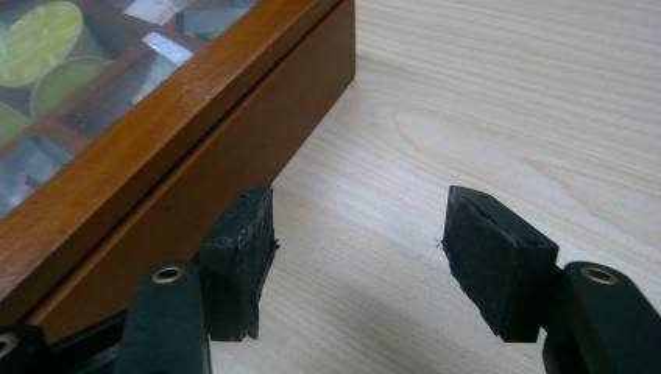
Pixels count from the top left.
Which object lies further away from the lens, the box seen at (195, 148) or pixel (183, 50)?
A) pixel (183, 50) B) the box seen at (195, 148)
A

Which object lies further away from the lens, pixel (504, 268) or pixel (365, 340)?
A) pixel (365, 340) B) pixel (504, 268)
A

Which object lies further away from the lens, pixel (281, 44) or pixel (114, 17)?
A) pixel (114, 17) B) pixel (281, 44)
A

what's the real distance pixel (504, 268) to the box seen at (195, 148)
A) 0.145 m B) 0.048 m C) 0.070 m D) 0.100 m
D

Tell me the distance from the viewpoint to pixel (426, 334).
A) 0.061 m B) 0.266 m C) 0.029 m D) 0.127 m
D

